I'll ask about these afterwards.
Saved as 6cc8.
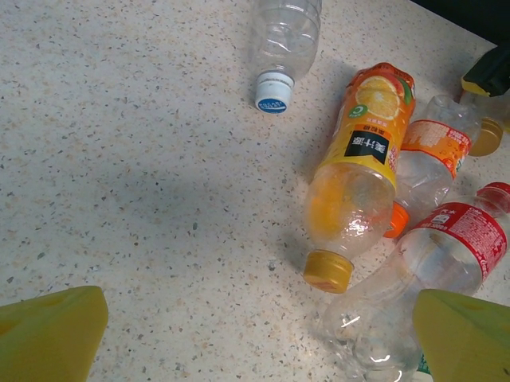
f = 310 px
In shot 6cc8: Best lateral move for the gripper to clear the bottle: left.
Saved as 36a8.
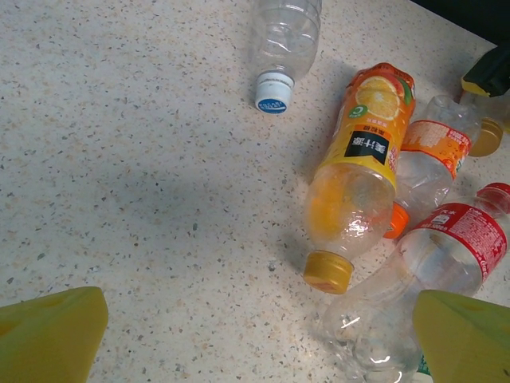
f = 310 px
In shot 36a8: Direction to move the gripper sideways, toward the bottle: right.
